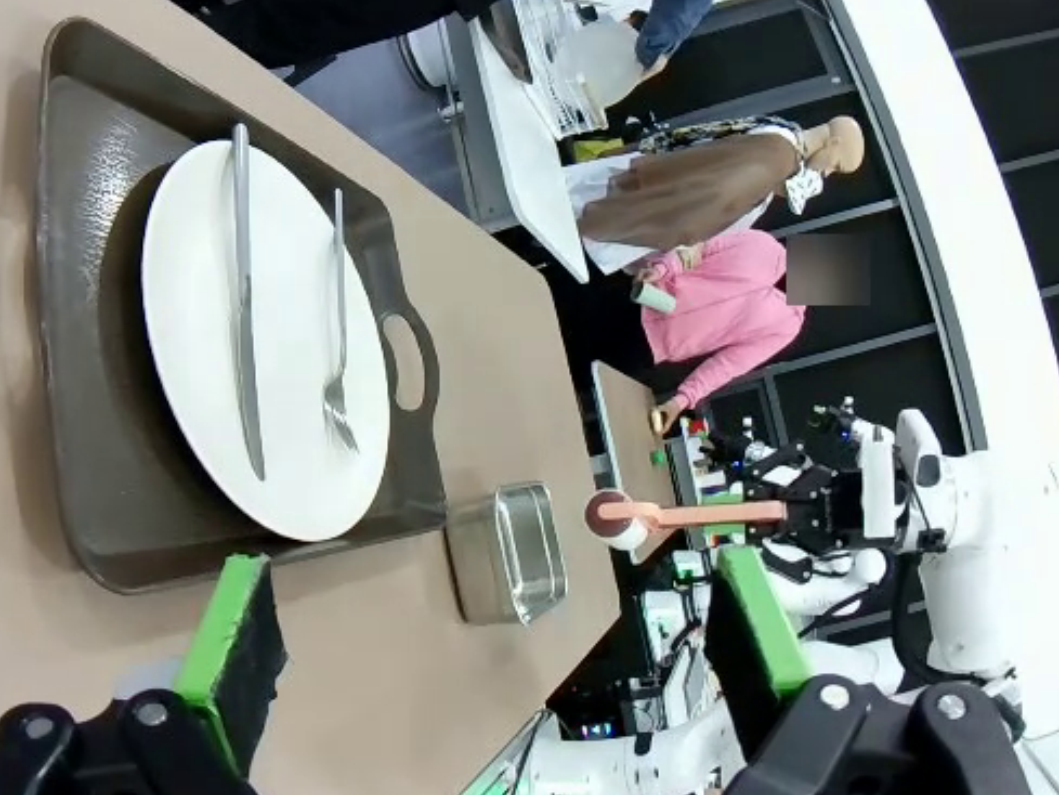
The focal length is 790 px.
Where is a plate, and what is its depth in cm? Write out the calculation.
Position in the image: (267, 343)
Edges: (190, 153), (342, 533)
Size in the image = √((342 - 190)² + (533 - 153)²) = 409 px
Physical size ≈ 24.9 cm
Distance from the camera = focal length · physical size / size in the image = 790 · 24.9 / 409 = 48.1 cm
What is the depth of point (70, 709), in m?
0.276
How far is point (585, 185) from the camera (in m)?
2.243
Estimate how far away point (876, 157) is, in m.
4.237
